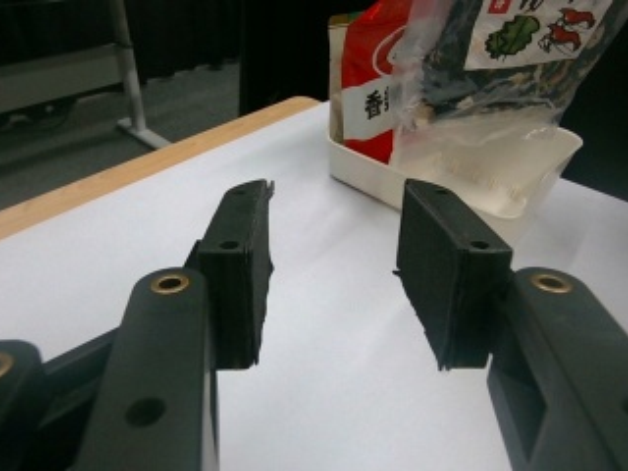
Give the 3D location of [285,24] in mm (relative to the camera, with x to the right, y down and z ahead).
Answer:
(-90, -667, 1336)

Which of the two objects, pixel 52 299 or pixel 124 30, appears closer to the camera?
pixel 52 299

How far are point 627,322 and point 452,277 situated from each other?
37.6 centimetres

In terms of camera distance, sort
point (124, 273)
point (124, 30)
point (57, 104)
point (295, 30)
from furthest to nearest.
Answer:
point (57, 104)
point (124, 30)
point (295, 30)
point (124, 273)

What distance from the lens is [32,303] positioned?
32.2 cm

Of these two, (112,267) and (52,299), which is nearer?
(52,299)

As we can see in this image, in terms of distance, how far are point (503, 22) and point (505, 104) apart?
69 millimetres

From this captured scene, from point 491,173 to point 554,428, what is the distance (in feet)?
1.571

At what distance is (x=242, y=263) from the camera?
7.8cm

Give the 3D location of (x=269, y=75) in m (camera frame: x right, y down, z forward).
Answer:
(-0.151, -0.543, 1.438)

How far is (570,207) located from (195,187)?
1.410 ft

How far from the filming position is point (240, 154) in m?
0.530

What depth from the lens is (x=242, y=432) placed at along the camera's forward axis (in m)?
0.260

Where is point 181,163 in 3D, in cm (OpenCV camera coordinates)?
(-15.8, -8.5, 50.2)

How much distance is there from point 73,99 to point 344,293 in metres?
2.186

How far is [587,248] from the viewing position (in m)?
0.439

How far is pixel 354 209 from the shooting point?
1.506 feet

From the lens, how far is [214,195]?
45.5cm

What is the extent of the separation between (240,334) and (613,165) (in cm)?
82.9

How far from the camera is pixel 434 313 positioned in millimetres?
91

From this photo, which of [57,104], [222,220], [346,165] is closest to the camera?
[222,220]

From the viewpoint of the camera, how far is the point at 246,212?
0.094 metres
